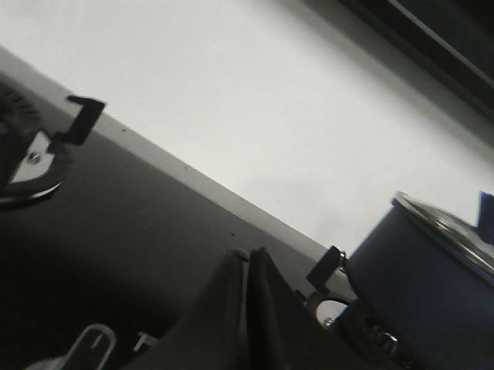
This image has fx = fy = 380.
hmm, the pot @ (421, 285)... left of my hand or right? Right.
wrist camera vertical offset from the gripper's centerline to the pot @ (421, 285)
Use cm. 11.5 centimetres down.
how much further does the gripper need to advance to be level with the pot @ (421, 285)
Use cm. 14.6 centimetres.
